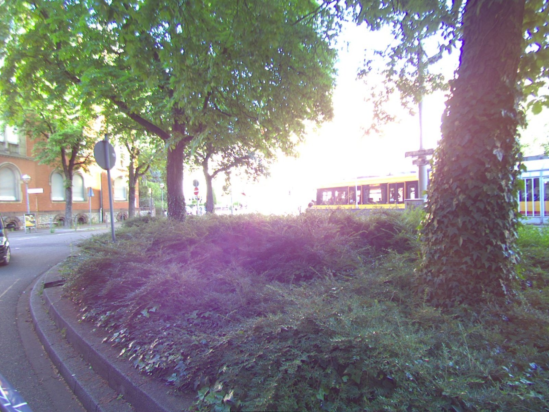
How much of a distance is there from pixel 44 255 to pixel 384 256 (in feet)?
36.9

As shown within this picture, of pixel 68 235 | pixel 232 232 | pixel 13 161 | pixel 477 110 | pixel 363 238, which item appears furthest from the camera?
pixel 13 161

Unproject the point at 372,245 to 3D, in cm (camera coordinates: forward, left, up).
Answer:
(611, -172, -68)

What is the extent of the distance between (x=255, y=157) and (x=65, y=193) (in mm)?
18331

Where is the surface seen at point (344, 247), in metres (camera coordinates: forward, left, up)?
(5.30, -1.08, -0.61)

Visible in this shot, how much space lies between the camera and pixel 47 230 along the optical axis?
82.2 ft

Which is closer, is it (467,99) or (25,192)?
(467,99)

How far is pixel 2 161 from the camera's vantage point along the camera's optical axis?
23169mm

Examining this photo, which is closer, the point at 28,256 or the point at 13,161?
the point at 28,256

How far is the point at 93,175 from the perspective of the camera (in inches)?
1239

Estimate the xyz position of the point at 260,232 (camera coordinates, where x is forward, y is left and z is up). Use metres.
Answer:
(5.82, 0.24, -0.44)

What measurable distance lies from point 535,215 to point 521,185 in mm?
399

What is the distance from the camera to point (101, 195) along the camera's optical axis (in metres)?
32.0

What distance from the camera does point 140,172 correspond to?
33693 mm

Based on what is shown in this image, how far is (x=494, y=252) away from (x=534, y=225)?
0.42 metres

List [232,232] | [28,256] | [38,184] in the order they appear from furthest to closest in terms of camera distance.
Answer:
[38,184], [28,256], [232,232]

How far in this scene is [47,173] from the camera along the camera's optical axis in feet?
88.5

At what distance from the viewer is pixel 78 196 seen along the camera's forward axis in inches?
1187

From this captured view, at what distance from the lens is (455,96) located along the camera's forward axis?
3.33 meters

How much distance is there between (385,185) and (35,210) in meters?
26.9

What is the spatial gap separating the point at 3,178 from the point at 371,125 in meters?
26.0

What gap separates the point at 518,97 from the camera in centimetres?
316
